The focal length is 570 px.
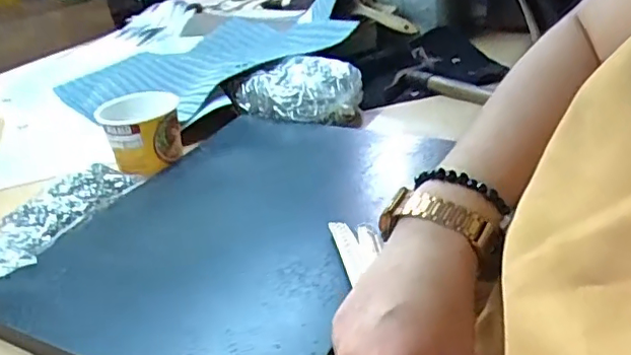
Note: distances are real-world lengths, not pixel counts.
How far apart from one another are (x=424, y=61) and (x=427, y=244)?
644 millimetres

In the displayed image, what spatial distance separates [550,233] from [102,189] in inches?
19.76

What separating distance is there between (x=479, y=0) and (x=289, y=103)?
18.52 inches

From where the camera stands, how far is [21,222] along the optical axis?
570 millimetres

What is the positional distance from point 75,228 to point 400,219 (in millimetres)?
379

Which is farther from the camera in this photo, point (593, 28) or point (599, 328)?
point (593, 28)

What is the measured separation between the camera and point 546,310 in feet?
0.776

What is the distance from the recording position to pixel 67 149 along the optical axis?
867 mm

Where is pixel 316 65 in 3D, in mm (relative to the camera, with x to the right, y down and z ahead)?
(1, -152, 767)

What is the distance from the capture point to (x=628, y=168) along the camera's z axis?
206mm

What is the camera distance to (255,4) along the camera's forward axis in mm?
1335

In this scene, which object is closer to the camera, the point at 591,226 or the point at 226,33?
the point at 591,226

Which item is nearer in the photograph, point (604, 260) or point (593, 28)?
point (604, 260)

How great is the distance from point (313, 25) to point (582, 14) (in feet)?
2.003

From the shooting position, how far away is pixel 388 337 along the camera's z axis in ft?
0.953

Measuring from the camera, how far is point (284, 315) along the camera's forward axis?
41.9 centimetres

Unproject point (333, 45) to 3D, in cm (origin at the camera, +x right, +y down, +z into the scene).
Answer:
(2.7, -20.4, 87.2)

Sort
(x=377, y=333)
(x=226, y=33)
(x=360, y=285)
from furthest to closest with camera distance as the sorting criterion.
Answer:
(x=226, y=33) > (x=360, y=285) > (x=377, y=333)

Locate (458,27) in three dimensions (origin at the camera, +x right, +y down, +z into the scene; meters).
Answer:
(0.246, -0.258, 0.975)

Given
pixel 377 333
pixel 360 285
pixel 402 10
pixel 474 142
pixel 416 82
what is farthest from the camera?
pixel 402 10

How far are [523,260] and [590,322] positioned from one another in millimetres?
51

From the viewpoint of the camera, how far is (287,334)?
15.79 inches

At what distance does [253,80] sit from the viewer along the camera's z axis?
2.519 ft
